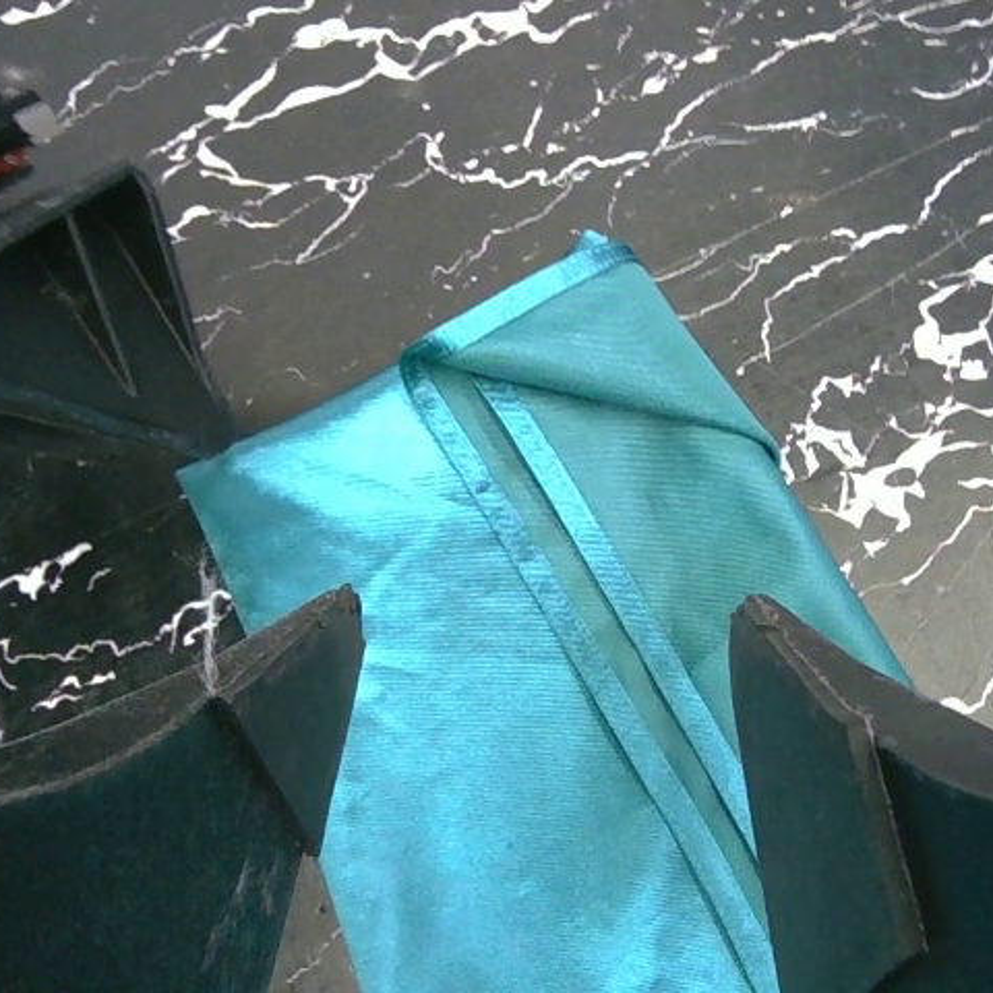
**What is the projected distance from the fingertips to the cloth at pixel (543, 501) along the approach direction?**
Roughly 8.9 cm ahead of the tips.

